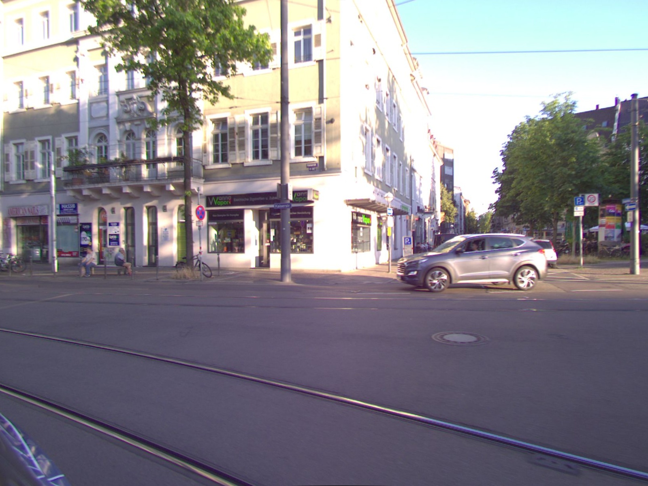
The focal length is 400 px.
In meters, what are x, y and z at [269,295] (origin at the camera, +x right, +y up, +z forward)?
(-1.53, -1.45, 11.68)

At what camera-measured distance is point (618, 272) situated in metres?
18.4

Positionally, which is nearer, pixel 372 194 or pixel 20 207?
pixel 372 194

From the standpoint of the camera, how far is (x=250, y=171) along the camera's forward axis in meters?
20.3

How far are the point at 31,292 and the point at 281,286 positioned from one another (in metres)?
7.89

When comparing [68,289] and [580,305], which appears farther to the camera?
[68,289]

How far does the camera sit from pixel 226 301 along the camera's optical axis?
33.6 feet

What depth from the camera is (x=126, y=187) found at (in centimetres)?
2195

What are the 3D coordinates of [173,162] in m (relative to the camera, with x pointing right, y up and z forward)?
(-7.50, 3.91, 20.56)

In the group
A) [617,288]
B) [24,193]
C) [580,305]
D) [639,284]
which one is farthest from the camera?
[24,193]

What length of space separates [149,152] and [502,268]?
19.4 metres

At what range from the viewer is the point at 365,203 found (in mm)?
18650

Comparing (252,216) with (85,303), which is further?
(252,216)

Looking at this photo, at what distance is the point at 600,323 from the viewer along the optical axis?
6702mm

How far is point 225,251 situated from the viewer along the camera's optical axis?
2317cm

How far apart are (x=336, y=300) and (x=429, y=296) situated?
102 inches

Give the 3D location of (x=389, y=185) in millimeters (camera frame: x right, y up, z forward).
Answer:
(4542, 3878, 27942)

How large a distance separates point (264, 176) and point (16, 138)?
18.2 metres

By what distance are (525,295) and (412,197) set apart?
29027 millimetres

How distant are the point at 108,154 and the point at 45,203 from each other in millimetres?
5709

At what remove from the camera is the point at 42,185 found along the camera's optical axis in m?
25.8

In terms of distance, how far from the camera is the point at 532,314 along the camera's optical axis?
781 centimetres

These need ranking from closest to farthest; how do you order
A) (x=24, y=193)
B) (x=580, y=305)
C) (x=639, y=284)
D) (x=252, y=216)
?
(x=580, y=305) < (x=639, y=284) < (x=252, y=216) < (x=24, y=193)
